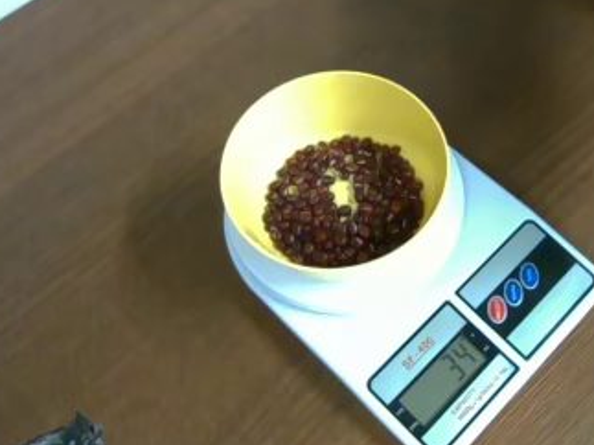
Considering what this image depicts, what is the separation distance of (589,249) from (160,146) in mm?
300

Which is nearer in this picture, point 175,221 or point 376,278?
point 376,278

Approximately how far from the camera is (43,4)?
52.7 centimetres

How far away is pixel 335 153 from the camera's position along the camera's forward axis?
1.187ft

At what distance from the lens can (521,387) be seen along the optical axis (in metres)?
0.323

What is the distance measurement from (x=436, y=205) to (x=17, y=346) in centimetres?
27.1

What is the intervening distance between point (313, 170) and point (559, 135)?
177 millimetres

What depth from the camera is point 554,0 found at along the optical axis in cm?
45.1

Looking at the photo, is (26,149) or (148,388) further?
(26,149)

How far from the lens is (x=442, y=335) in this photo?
1.067 ft

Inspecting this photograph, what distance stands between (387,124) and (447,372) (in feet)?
0.480

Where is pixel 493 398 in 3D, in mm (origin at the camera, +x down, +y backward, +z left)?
(96, -310, -107)

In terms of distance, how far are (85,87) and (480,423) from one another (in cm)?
37.2

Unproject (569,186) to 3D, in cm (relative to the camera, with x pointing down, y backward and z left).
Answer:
(-2.4, -37.6, -18.0)

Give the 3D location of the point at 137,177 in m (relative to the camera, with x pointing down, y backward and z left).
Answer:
(-0.030, -0.433, 0.107)

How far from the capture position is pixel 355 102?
34.9 cm

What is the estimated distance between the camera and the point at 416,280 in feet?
1.078

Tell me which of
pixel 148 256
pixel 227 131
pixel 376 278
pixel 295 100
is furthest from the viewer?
pixel 227 131

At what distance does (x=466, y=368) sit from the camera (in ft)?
1.041

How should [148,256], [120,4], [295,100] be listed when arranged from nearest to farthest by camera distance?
1. [295,100]
2. [148,256]
3. [120,4]

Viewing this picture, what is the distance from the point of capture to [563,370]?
323mm

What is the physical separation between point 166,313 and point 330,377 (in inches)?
4.36

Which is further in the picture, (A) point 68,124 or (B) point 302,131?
(A) point 68,124
